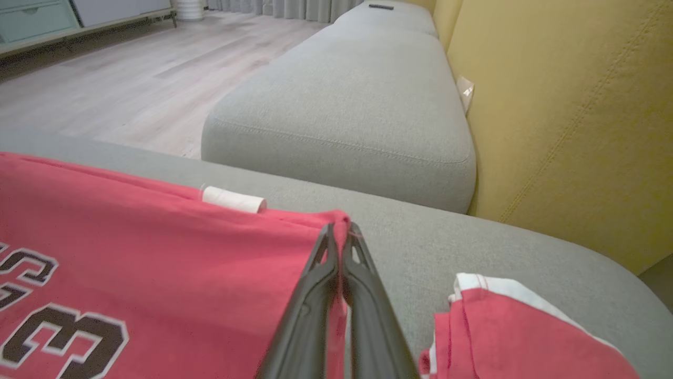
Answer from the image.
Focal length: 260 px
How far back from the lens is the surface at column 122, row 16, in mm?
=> ~1886 mm.
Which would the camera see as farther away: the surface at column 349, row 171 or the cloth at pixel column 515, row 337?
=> The surface at column 349, row 171.
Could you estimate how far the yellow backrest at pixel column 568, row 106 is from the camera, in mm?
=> ~315 mm.
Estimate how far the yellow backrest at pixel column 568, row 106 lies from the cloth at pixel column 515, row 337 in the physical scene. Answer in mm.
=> ~325 mm.
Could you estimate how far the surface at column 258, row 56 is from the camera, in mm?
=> ~1909 mm.
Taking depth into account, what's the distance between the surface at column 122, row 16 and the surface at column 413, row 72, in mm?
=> ~2468 mm.
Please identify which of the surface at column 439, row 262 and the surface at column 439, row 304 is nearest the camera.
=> The surface at column 439, row 304.
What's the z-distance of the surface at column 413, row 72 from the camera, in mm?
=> ~702 mm.
